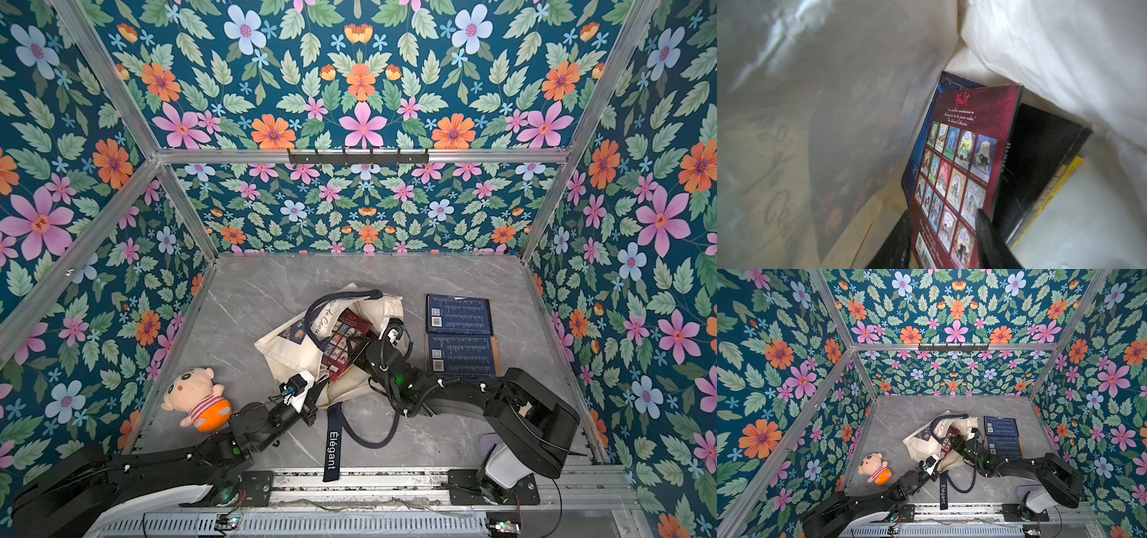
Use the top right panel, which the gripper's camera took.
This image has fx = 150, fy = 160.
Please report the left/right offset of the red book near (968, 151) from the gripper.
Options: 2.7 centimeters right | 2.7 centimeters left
2.7 centimeters right
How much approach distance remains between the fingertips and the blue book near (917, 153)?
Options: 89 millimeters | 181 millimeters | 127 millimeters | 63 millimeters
127 millimeters
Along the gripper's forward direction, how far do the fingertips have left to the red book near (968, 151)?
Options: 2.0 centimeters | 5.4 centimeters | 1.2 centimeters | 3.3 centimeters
5.4 centimeters
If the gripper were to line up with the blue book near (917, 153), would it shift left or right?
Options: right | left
left
